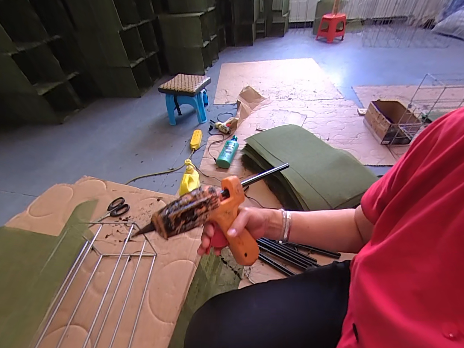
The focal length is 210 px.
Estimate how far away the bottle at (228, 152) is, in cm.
128.3
